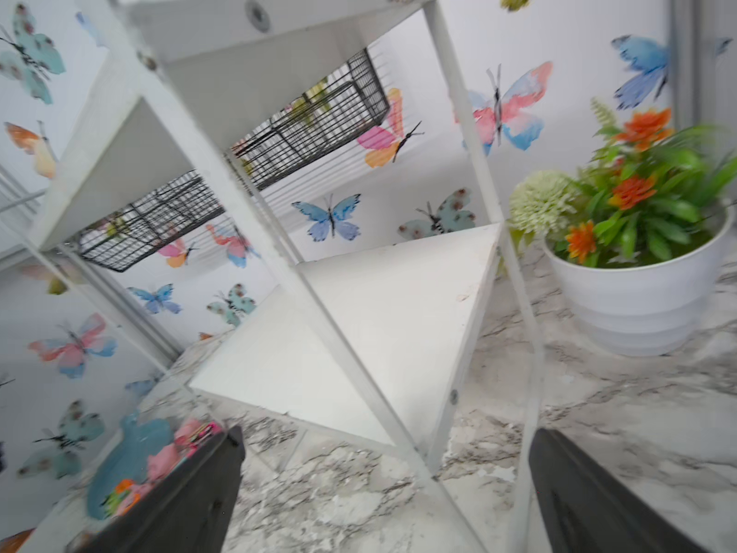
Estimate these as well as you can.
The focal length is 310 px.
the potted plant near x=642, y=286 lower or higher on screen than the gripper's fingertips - higher
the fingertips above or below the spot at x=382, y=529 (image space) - above
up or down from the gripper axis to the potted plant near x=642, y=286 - down
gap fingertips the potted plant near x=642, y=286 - 24.5 centimetres
